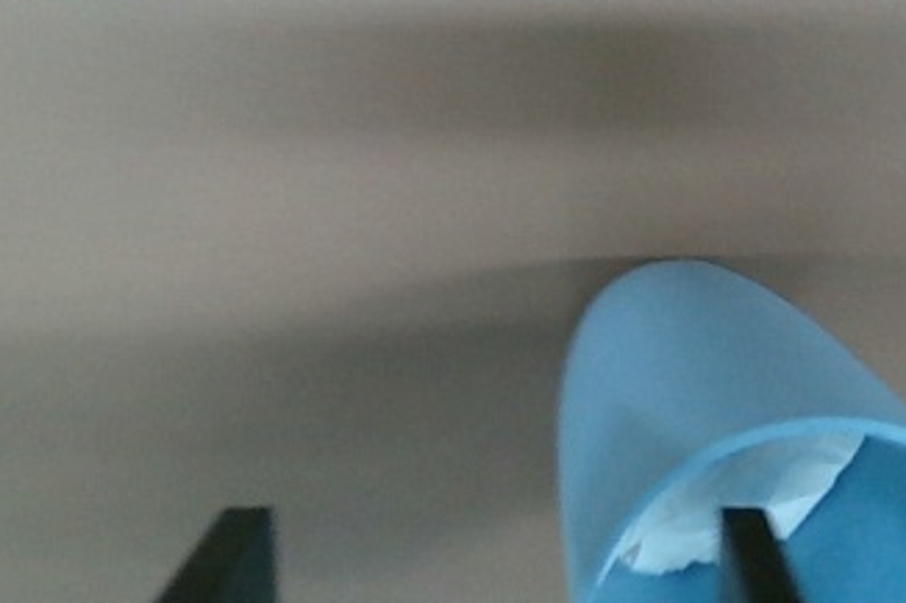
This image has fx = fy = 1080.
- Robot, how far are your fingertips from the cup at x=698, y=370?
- I'd put it at 6.5 centimetres.
